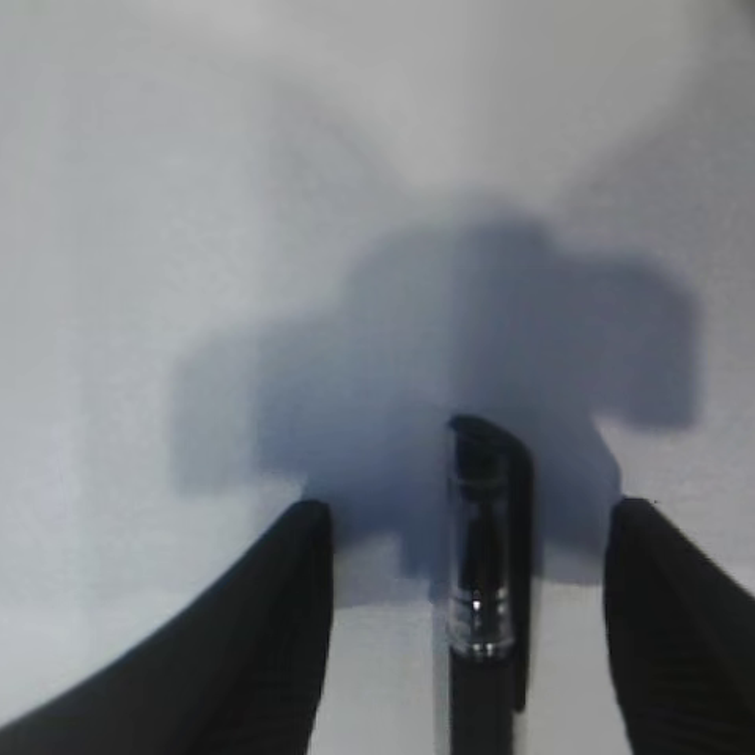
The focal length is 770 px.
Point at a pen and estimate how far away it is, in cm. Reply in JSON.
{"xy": [489, 467], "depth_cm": 11.3}
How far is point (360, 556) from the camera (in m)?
0.121
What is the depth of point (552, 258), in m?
0.113
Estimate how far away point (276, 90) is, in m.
0.105
